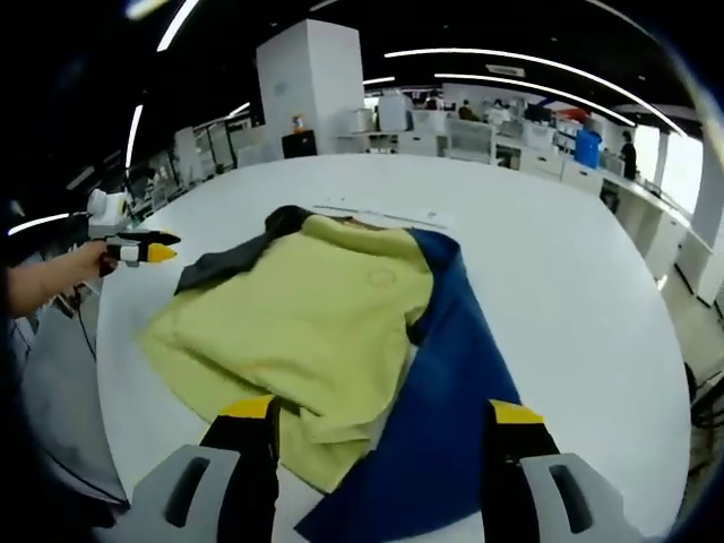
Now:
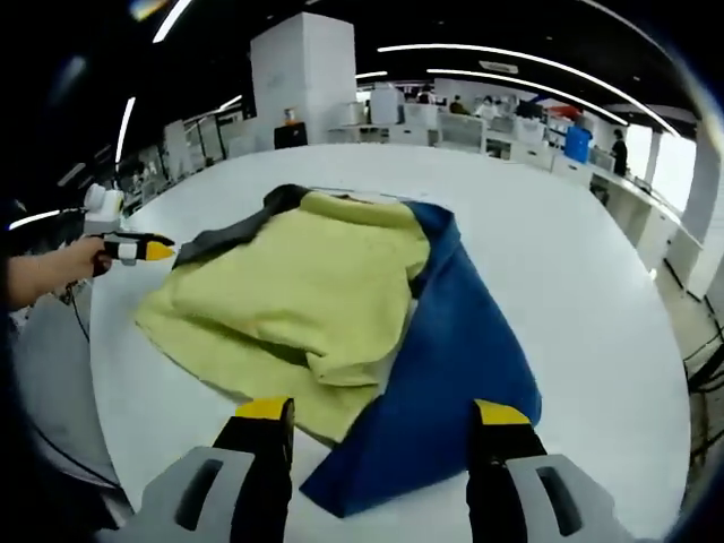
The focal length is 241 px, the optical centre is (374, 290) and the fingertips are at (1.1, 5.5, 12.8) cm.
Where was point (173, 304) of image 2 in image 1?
[175, 336]
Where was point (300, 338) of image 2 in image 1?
[296, 392]
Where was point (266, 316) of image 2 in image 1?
[263, 362]
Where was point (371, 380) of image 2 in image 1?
[364, 436]
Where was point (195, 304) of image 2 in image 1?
[195, 339]
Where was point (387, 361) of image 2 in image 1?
[381, 417]
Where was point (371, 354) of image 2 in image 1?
[364, 414]
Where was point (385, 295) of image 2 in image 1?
[382, 345]
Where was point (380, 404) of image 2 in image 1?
[373, 455]
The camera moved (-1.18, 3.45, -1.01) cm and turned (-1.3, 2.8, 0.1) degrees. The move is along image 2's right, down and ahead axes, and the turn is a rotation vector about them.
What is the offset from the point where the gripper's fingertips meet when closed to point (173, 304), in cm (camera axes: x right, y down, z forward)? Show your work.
In image 1: (175, 336)
Lens distortion: too large to triangulate
Estimated depth ≈ 21.0 cm
Right of the camera ≈ -23.8 cm
Down from the camera ≈ 1.7 cm
Offset = (right, down, depth) − fingertips = (-23.8, 1.7, 21.0) − (1.1, 5.5, 12.8) = (-24.9, -3.8, 8.2) cm
Is that point where the fingertips would close? no
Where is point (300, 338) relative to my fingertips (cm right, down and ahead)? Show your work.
In image 1: (296, 392)
Lens distortion: too large to triangulate
Estimated depth ≈ 16.3 cm
Right of the camera ≈ -5.3 cm
Down from the camera ≈ 3.5 cm
Offset = (right, down, depth) − fingertips = (-5.3, 3.5, 16.3) − (1.1, 5.5, 12.8) = (-6.4, -2.0, 3.5) cm
Is that point where the fingertips would close? no
